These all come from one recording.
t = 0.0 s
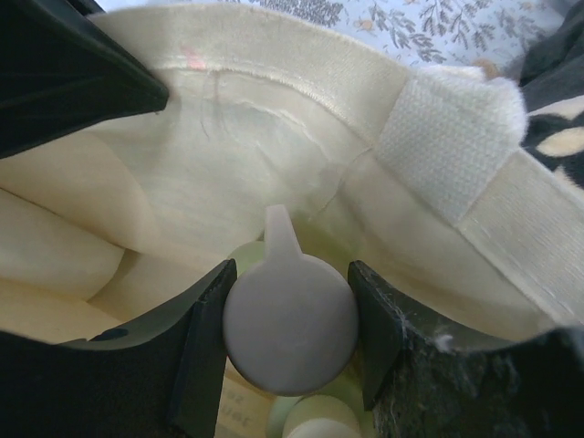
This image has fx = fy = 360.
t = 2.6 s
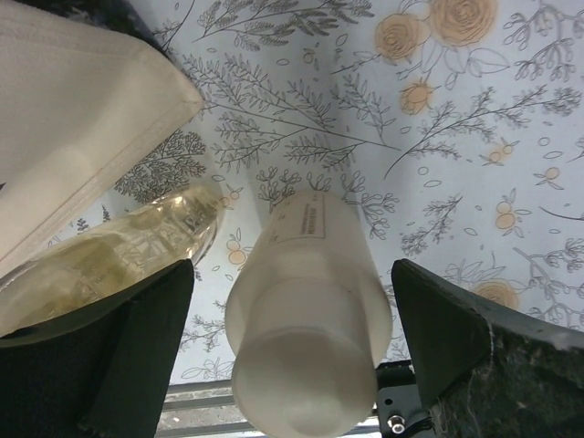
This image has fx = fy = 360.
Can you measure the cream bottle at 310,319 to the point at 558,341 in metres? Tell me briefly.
They're about 0.061 m apart.

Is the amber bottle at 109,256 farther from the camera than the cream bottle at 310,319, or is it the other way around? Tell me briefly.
The amber bottle, I'd say.

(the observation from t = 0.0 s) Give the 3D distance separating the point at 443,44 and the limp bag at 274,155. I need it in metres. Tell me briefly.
Close to 0.323 m.

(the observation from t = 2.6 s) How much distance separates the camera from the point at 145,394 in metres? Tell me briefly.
Estimated at 0.102 m.

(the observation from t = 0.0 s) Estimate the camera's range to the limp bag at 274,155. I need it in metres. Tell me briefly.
I'd say 0.180 m.

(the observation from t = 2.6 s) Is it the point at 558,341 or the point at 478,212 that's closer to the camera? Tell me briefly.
The point at 558,341 is closest.

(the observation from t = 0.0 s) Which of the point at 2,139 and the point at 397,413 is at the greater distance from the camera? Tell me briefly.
The point at 2,139 is further away.

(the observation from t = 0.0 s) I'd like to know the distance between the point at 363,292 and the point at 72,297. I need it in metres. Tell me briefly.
The distance is about 0.306 m.

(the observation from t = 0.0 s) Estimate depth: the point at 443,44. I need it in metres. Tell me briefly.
Its depth is about 0.395 m.

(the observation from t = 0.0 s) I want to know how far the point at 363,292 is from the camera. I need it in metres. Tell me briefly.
Maybe 0.119 m.

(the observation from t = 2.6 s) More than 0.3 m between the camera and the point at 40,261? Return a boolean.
False

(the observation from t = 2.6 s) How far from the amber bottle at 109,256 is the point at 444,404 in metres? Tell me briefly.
They're about 0.123 m apart.

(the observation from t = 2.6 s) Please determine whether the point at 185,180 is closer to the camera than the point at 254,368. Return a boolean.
False

